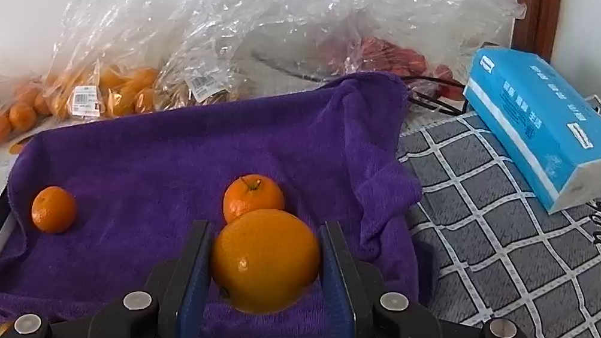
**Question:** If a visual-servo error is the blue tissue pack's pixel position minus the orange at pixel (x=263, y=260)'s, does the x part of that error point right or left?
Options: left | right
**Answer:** right

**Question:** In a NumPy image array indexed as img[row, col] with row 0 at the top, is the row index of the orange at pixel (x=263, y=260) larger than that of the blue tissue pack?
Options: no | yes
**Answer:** yes

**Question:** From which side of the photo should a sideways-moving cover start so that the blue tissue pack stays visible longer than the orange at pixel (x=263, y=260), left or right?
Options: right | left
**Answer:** left

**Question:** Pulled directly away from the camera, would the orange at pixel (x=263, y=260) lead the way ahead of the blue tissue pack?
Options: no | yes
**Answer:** no

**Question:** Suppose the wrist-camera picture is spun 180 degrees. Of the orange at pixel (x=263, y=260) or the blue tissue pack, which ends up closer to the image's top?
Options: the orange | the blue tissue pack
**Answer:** the orange

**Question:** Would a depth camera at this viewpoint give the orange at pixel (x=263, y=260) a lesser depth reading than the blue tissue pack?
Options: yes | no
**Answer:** yes

